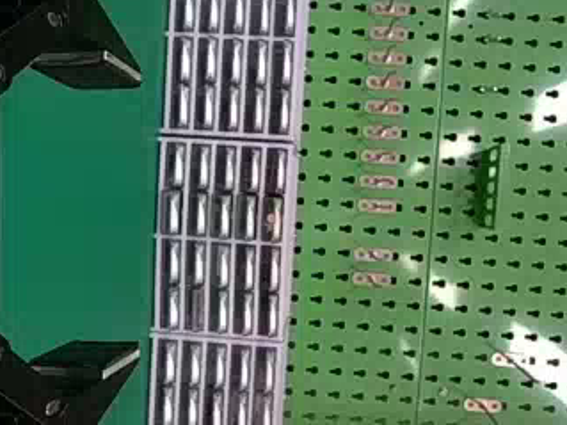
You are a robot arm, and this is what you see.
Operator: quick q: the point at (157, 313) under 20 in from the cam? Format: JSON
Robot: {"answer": false}
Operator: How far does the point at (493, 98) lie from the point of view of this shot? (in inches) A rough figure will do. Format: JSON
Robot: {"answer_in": 29}
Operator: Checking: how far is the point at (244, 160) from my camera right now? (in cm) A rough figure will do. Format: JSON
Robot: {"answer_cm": 64}
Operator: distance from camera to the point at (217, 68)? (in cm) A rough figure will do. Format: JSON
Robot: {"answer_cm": 65}
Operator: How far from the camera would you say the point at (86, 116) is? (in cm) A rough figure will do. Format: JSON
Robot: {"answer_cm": 52}
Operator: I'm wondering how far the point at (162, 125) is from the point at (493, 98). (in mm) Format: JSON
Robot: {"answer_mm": 632}
